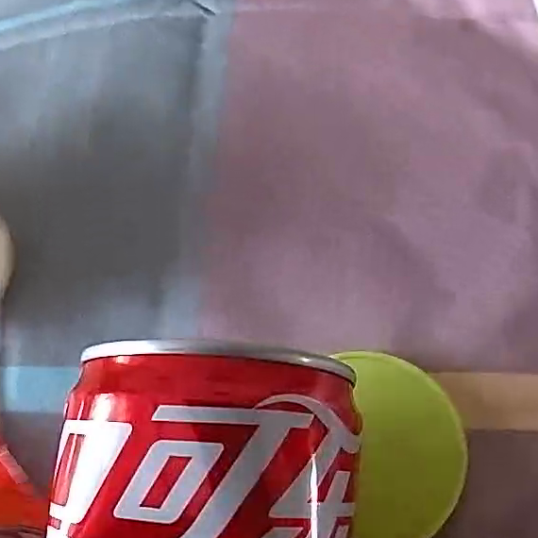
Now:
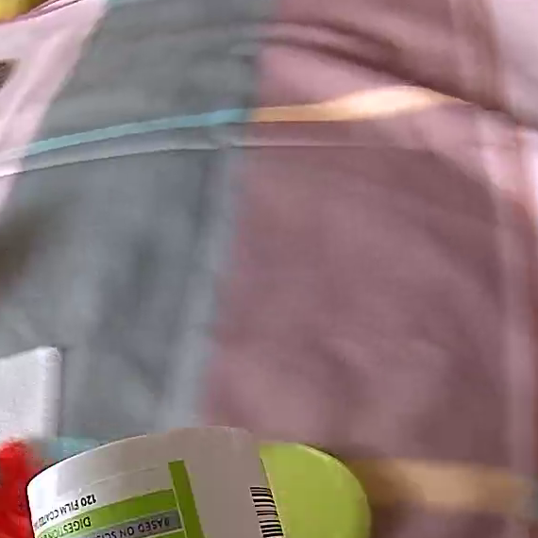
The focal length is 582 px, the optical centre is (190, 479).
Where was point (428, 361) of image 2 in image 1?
[511, 249]
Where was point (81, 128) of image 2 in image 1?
[22, 13]
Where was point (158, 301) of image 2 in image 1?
[135, 182]
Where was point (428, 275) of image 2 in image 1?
[490, 148]
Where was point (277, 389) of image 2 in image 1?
[317, 283]
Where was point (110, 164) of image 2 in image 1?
[62, 41]
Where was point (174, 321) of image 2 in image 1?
[160, 204]
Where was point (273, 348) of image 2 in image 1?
[304, 231]
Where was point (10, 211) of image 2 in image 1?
out of view
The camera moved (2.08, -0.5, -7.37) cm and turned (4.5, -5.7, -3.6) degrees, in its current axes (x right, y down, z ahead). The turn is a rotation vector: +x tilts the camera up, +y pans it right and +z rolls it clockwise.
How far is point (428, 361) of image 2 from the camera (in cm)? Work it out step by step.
Same point in image 1: (511, 249)
Lens distortion: too large to triangulate
Estimated depth ≈ 21.5 cm
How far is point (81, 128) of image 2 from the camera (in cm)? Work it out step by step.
Same point in image 1: (22, 13)
Lens distortion: too large to triangulate
Estimated depth ≈ 32.5 cm
